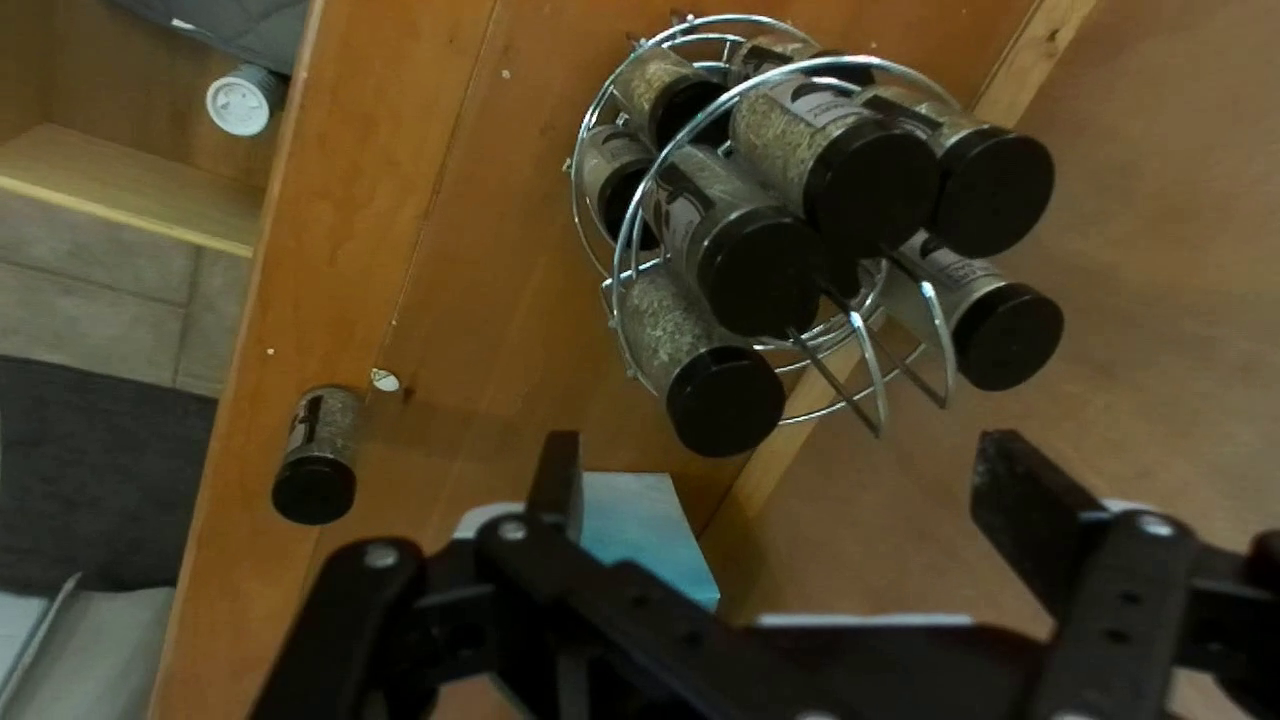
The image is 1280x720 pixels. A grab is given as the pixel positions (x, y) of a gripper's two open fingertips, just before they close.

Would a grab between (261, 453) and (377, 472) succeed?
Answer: Yes

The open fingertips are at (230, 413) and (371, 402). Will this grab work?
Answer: No

